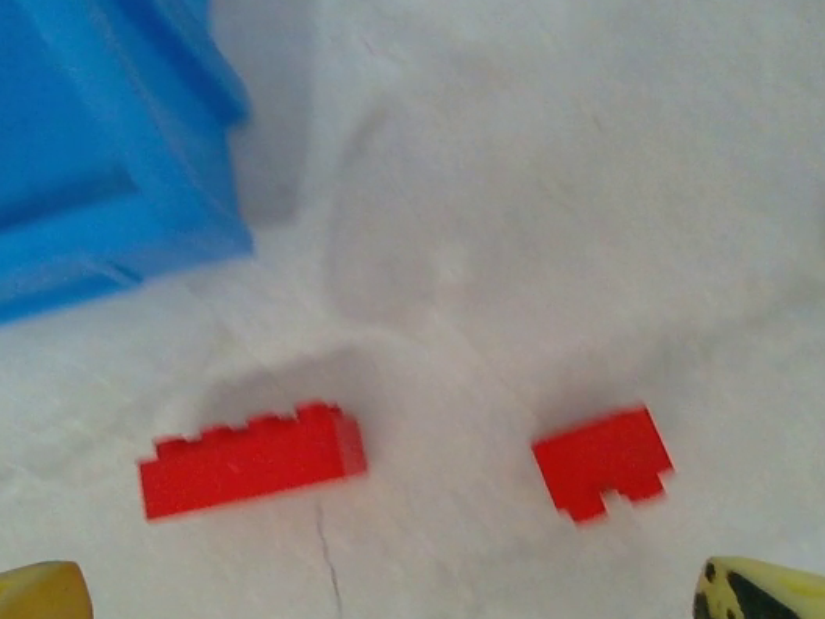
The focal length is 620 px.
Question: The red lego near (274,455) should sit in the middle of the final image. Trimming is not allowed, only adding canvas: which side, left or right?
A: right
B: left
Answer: B

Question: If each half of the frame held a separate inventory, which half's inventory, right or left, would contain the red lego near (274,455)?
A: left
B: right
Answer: A

